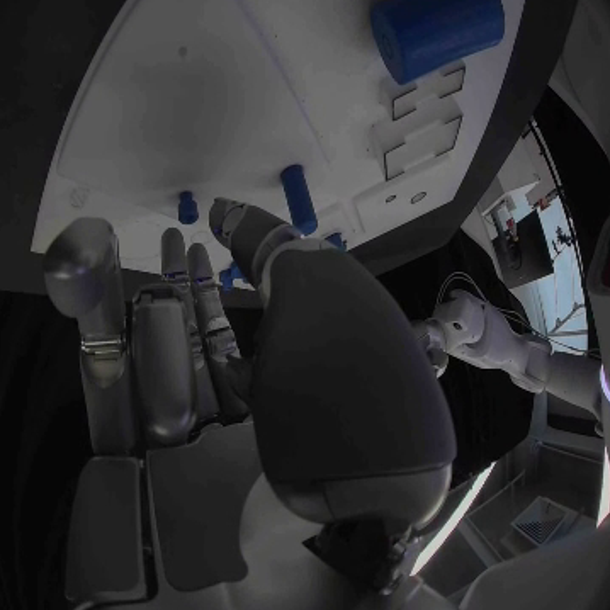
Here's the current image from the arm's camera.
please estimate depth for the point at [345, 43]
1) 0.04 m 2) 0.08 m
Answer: 2
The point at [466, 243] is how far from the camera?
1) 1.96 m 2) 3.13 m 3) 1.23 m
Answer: 3
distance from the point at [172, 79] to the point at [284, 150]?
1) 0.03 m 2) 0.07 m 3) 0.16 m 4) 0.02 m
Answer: 2
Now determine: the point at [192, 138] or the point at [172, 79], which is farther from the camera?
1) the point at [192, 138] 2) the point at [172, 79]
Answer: 1
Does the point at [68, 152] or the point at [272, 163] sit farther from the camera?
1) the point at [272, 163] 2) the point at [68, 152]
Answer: 1
